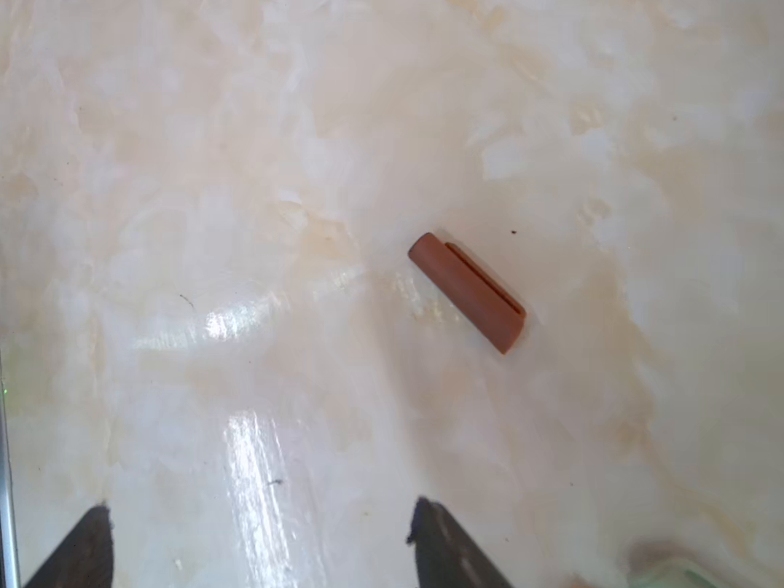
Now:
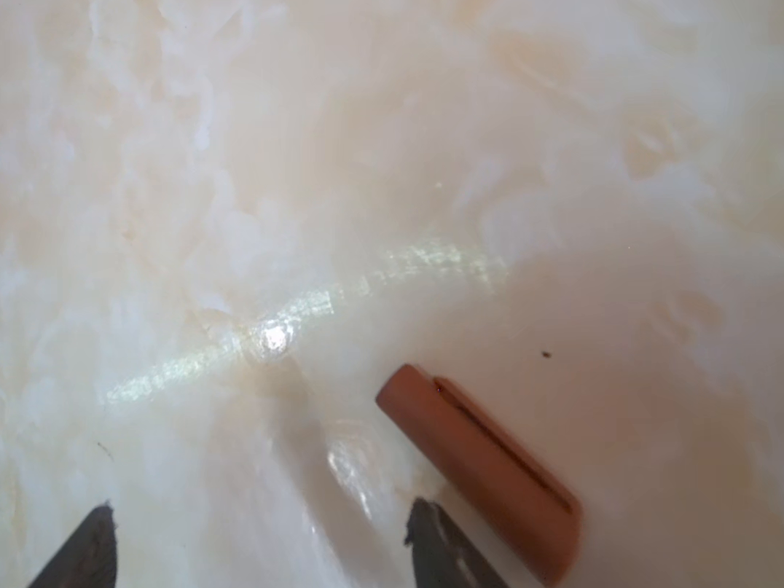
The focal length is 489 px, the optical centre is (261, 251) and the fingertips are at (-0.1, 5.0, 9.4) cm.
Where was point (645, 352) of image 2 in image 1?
[569, 231]
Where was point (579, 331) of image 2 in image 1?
[534, 219]
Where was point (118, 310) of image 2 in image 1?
[207, 200]
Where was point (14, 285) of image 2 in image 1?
[110, 178]
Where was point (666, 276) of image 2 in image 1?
[585, 190]
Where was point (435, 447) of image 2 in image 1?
[442, 283]
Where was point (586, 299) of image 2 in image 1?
[540, 200]
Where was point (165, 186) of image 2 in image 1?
[257, 114]
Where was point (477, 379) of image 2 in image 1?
[472, 242]
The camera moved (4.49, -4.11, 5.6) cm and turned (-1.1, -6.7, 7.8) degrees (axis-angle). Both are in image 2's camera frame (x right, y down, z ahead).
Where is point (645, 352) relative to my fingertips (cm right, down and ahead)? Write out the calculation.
Same point in image 1: (569, 231)
Lens distortion: small
With the camera's turn undone = (569, 231) rotated by (1.1, 6.7, -7.8) degrees = (649, 170)
Disparity in y = 170 - 352 = -182 px
Pixels from centre = 170 - 251 = -81 px
Depth = (focal length × move down - pixels from centre × move ahead) / disparity = (489 × (-4.11) - (-81) × 5.6) / (-182) = (-2009.79 - (-453.6)) / (-182) = -1556.19 / (-182) = 8.6 cm
Right of the camera = (x - centre x) × depth / focal length = (645 - 261) × 8.6 / 489 = 6.8 cm
Down from the camera = (y - centre y) × depth / focal length = (352 - 251) × 8.6 / 489 = 1.8 cm
From the fingertips = (right, down, depth) - fingertips = (6.8, 1.8, 8.6) - (-0.1, 5.0, 9.4) = (6.9, -3.2, -0.8) cm
Between the fingers? no
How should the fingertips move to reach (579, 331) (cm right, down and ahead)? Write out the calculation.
Same point in image 1: (534, 219)
Lens distortion: small
With the camera's turn undone = (534, 219) rotated by (1.1, 6.7, -7.8) degrees = (607, 163)
Disparity in y = 163 - 331 = -168 px
Pixels from centre = 163 - 251 = -88 px
Depth = (focal length × move down - pixels from centre × move ahead) / disparity = (489 × (-4.11) - (-88) × 5.6) / (-168) = (-2009.79 - (-492.8)) / (-168) = -1516.99 / (-168) = 9.0 cm
Right of the camera = (x - centre x) × depth / focal length = (579 - 261) × 9.0 / 489 = 5.9 cm
Down from the camera = (y - centre y) × depth / focal length = (331 - 251) × 9.0 / 489 = 1.5 cm
From the fingertips = (right, down, depth) - fingertips = (5.9, 1.5, 9.0) - (-0.1, 5.0, 9.4) = (6.0, -3.5, -0.4) cm
Between the fingers? no
